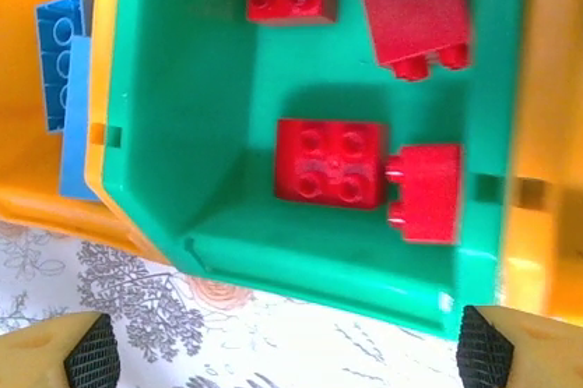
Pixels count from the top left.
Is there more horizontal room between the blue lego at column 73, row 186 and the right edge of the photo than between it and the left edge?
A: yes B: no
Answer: A
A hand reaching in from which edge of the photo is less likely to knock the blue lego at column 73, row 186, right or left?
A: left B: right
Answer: B
